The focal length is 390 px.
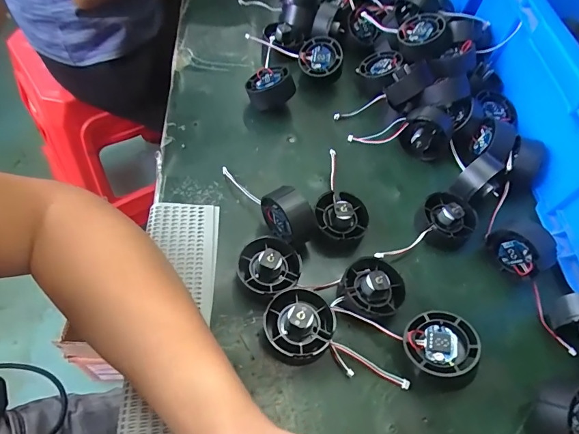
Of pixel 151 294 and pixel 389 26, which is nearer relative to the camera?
pixel 151 294

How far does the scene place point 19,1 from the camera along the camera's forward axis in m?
0.627

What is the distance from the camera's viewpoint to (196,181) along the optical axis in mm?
383

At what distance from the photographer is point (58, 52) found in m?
0.669

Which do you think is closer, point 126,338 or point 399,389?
point 126,338

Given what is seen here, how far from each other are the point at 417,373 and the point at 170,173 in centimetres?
28.6

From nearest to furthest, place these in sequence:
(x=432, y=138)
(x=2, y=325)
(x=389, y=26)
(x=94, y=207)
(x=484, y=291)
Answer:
(x=94, y=207)
(x=484, y=291)
(x=432, y=138)
(x=389, y=26)
(x=2, y=325)

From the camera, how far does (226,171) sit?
38.8 centimetres

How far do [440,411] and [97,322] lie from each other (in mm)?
255

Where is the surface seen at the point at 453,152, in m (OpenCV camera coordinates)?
(0.185, -0.073, 0.438)

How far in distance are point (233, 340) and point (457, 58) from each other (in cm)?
39.6

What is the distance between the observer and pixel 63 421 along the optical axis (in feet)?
1.347

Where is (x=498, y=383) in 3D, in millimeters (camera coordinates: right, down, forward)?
(168, 134, 311)

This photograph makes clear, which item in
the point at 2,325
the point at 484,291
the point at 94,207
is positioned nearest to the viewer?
the point at 94,207

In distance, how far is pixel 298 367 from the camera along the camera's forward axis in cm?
29.7

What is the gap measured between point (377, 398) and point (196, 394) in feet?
0.477

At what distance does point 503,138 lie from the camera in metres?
0.401

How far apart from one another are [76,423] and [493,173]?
0.493m

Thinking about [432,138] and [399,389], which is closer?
[399,389]

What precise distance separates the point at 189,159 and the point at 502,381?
0.346 m

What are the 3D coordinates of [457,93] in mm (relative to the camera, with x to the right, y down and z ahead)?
(180, -132, 413)

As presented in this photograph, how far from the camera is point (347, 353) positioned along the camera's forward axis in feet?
0.973

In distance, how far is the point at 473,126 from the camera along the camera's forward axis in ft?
1.411
